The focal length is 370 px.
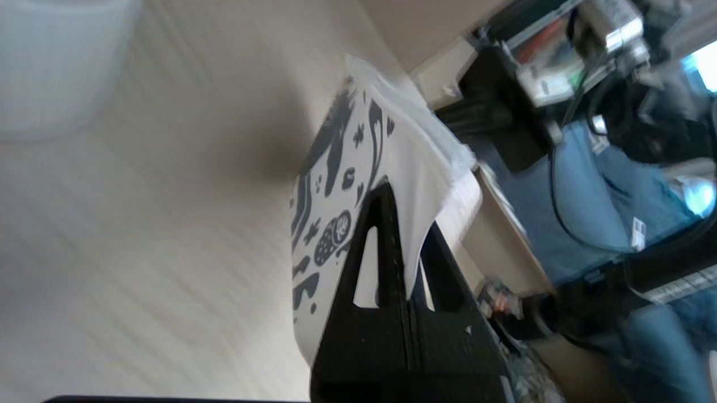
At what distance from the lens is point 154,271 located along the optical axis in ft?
0.652

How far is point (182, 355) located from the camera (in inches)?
7.53

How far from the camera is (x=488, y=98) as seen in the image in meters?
0.313

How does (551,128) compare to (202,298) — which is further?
(551,128)

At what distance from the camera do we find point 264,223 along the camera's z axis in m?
0.257

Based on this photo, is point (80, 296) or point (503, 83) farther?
point (503, 83)

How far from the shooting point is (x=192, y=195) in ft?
0.755

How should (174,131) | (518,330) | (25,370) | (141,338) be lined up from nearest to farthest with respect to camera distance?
(25,370)
(141,338)
(174,131)
(518,330)

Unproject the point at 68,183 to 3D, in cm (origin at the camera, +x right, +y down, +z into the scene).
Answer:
(-14.8, -0.9, 18.7)

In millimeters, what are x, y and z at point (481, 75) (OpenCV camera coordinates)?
(105, -107, 316)

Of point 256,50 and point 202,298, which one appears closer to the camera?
point 202,298

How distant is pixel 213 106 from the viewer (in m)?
0.261

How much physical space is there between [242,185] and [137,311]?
0.102 m

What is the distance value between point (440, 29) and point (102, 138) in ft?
1.166

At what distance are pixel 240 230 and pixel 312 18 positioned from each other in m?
0.227

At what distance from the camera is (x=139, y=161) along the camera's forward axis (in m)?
0.216

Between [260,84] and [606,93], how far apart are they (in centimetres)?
29.0

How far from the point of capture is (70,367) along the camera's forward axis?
16.0cm

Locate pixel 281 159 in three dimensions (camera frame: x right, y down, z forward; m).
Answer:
(-0.059, -0.032, 0.285)

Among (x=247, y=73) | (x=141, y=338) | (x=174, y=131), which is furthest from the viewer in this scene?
(x=247, y=73)

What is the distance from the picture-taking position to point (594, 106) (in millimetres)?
318

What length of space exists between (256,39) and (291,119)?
71 mm

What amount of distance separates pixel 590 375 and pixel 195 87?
211.3 cm
